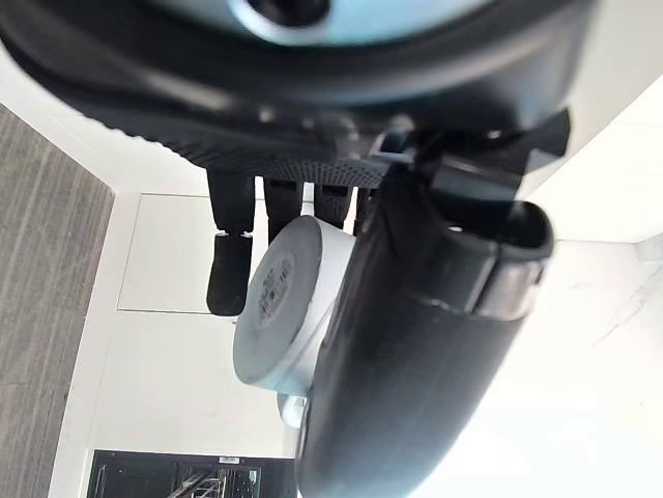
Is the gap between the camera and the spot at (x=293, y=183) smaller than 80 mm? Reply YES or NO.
NO.
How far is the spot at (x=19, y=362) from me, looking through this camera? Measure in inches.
Close to 32.2 in.
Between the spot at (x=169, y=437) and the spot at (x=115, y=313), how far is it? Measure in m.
They're about 0.468 m apart.
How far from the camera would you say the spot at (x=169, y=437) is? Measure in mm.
It's roughly 1004 mm from the lens.
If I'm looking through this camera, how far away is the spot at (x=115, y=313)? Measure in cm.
Close to 112.9 cm.
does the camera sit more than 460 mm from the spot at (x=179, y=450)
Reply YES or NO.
YES.
